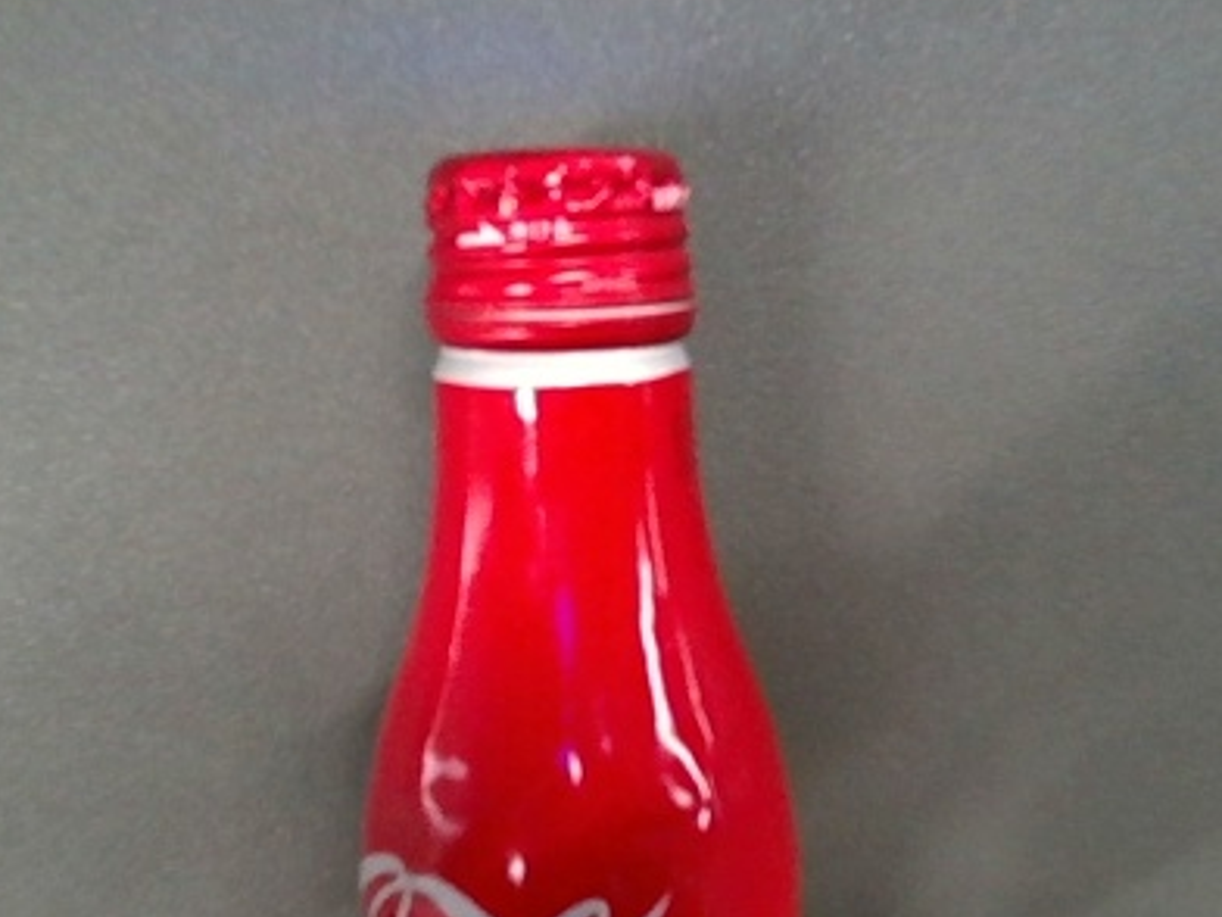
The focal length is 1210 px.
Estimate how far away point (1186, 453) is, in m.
0.15
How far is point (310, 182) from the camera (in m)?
0.14
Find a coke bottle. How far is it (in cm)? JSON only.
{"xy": [581, 856], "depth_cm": 12.2}
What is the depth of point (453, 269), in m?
0.12
